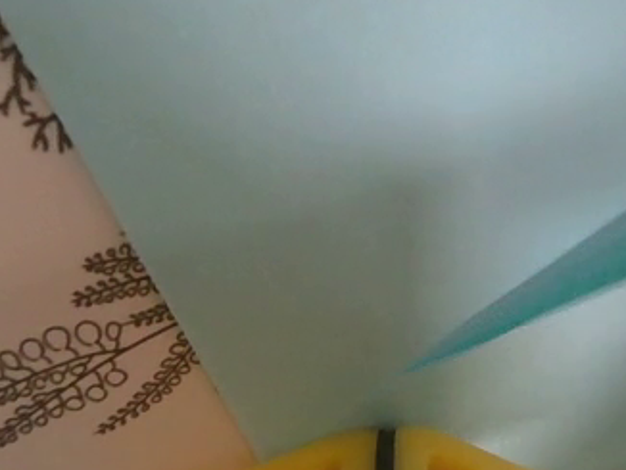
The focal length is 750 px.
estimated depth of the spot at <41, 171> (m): 0.063
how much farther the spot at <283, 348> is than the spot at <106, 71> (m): 0.020
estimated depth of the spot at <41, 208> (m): 0.064
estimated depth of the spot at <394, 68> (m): 0.072
